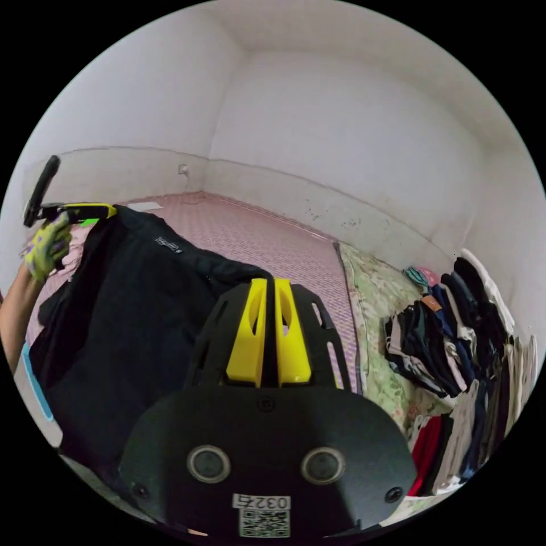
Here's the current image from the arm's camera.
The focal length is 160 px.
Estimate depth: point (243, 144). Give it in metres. approx. 1.369 m
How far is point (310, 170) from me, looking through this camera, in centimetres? approx. 132.6 cm
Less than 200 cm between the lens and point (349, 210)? yep
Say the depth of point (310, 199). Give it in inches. approx. 58.1 in
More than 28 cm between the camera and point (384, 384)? yep
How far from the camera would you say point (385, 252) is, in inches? approx. 56.1 in
